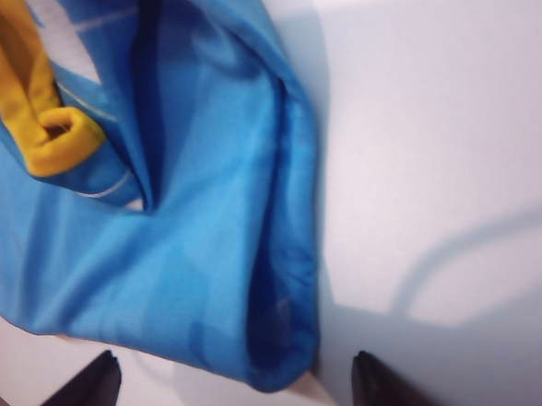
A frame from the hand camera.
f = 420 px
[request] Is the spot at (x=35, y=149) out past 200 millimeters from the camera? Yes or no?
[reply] no
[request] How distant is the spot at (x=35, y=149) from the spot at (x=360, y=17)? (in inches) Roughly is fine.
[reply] roughly 4 inches
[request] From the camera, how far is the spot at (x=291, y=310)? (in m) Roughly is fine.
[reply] roughly 0.11 meters
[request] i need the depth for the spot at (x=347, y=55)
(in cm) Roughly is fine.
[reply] roughly 9 centimeters
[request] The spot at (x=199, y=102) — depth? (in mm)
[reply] roughly 119 millimeters
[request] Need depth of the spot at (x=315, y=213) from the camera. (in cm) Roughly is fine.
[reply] roughly 10 centimeters
